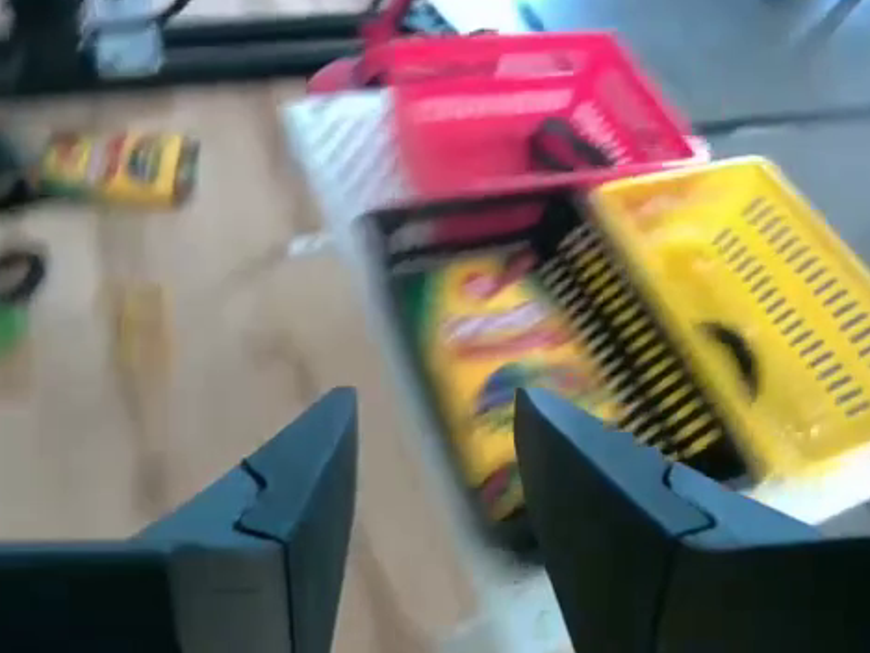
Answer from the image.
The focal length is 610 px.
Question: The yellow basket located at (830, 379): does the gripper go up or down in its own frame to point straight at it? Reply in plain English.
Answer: For pointing at the yellow basket located at (830, 379), the required vertical shift in the tool frame is down.

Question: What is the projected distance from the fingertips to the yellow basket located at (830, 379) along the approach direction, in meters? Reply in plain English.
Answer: The gripper's remaining advance to be level with the yellow basket located at (830, 379) is 0.167 m.

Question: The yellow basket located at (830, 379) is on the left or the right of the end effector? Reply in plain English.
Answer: The yellow basket located at (830, 379) is positioned to the gripper's right.

